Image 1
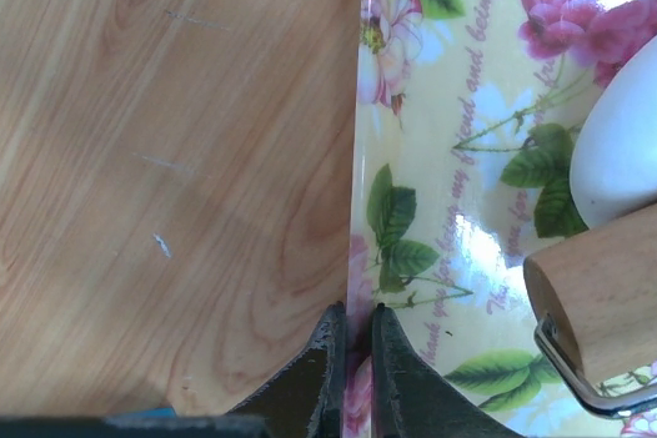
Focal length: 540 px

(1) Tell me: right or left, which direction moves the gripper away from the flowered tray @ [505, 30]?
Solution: Left
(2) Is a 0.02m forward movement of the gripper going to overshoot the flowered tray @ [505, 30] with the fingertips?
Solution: No
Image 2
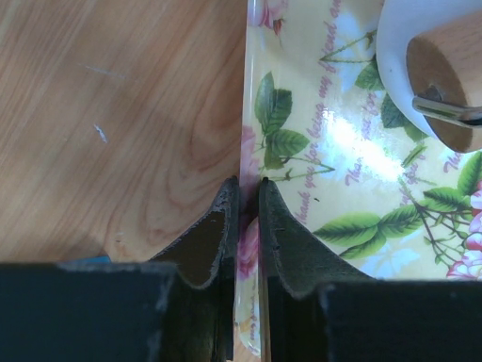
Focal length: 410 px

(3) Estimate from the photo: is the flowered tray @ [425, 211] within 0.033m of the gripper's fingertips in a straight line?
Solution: No
